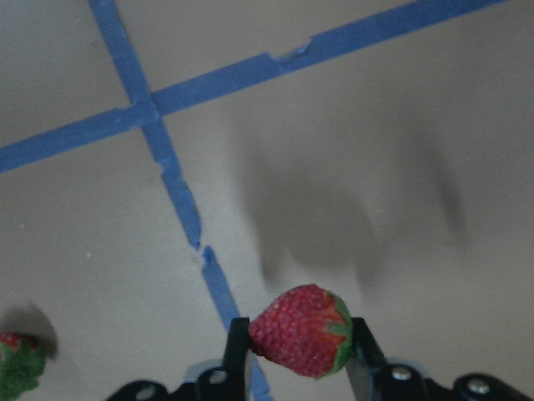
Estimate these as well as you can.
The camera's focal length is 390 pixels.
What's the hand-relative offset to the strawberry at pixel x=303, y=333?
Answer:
right by 0.0 centimeters, then up by 1.6 centimeters, then back by 2.7 centimeters
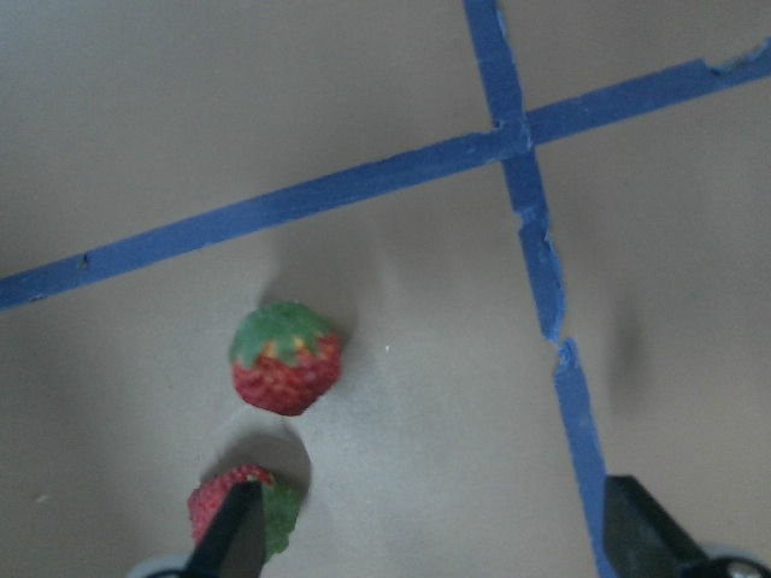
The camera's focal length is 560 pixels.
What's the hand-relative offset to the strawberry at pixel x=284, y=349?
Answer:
left by 4.2 centimeters, then up by 4.0 centimeters, then forward by 0.6 centimeters
